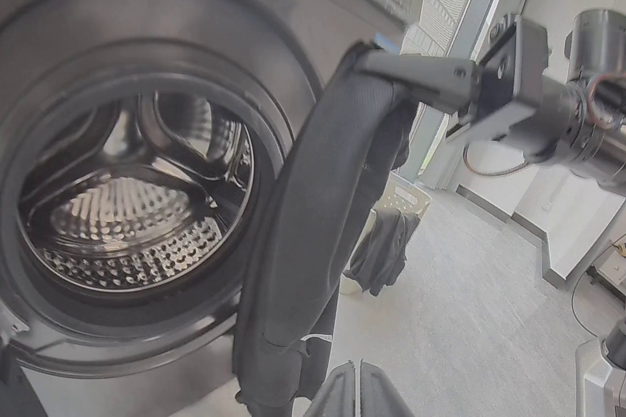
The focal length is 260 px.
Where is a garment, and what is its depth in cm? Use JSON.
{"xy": [376, 265], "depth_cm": 71.3}
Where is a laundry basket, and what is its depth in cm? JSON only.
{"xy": [406, 197], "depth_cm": 98.7}
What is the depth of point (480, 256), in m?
1.447
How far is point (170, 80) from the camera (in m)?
0.149
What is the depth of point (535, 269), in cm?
158.1
